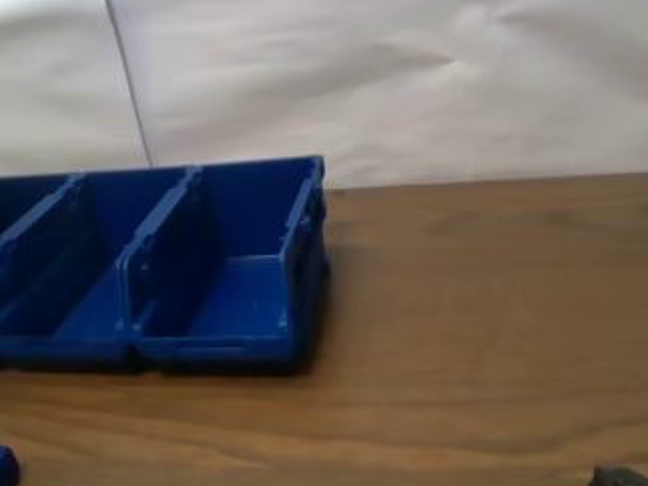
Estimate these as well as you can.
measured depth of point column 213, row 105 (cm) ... 60.7
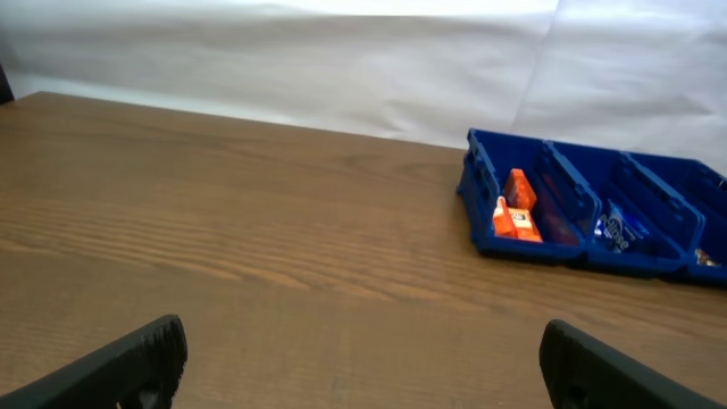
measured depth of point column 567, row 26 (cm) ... 49.9
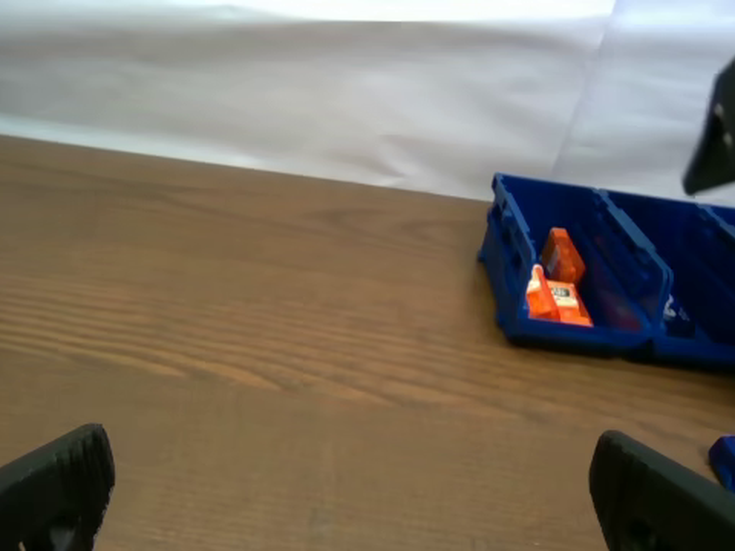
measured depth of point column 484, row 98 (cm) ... 55.1
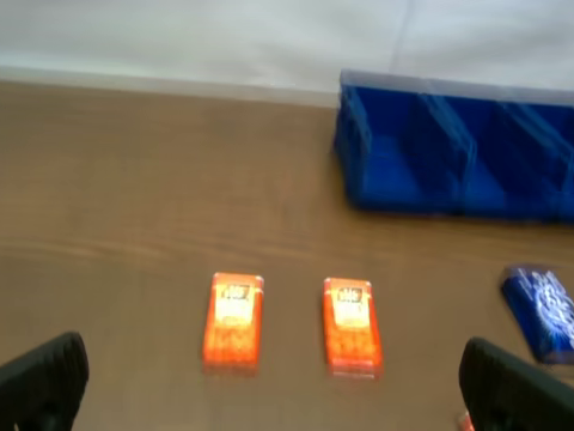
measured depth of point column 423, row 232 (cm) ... 38.5
